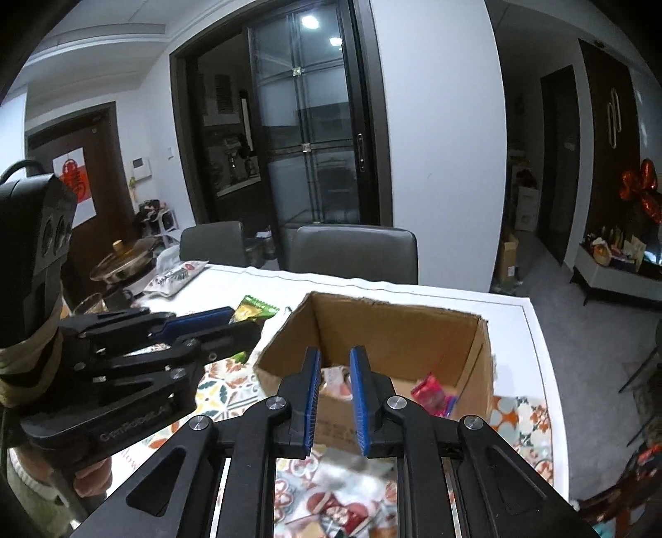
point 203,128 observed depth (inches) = 63.5
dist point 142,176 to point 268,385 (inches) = 98.4
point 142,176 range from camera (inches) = 67.0
